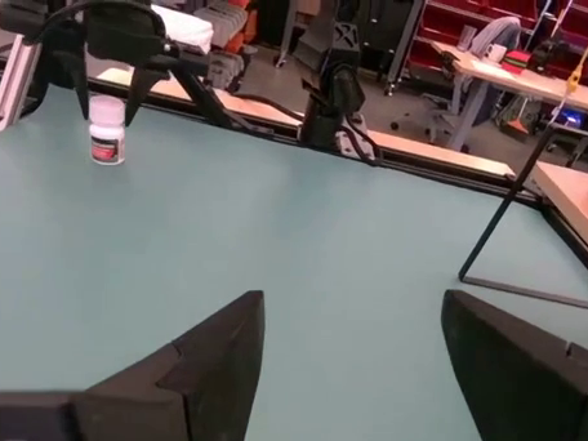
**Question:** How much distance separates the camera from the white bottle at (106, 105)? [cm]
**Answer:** approximately 42.4 centimetres

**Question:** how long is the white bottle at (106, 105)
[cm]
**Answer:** approximately 7.0 centimetres

